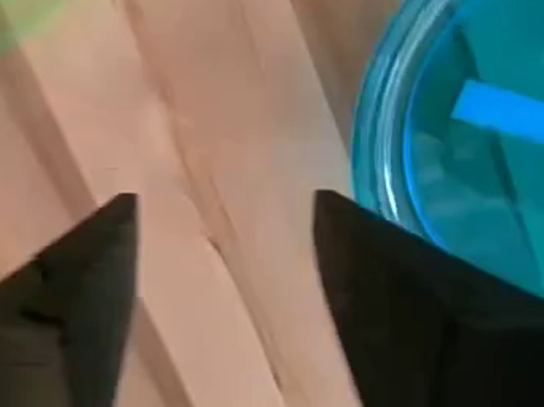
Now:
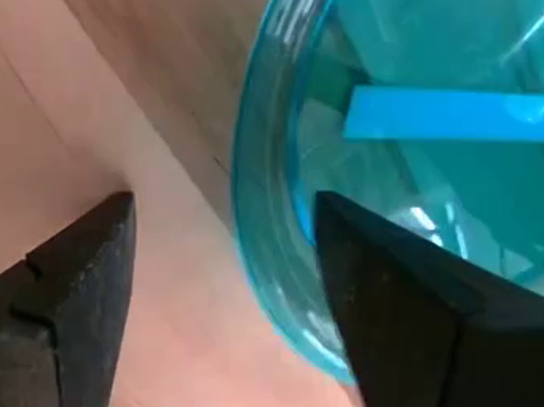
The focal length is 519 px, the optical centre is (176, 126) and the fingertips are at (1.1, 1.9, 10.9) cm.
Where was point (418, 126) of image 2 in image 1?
[519, 124]
